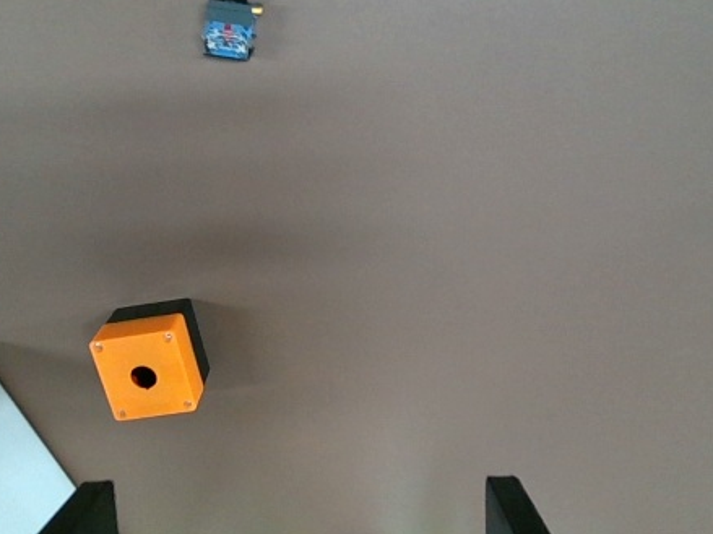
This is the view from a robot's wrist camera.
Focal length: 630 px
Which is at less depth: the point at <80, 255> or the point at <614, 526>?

point at <80, 255>

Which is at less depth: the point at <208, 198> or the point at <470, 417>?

point at <208, 198>

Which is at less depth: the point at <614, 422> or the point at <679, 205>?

point at <679, 205>

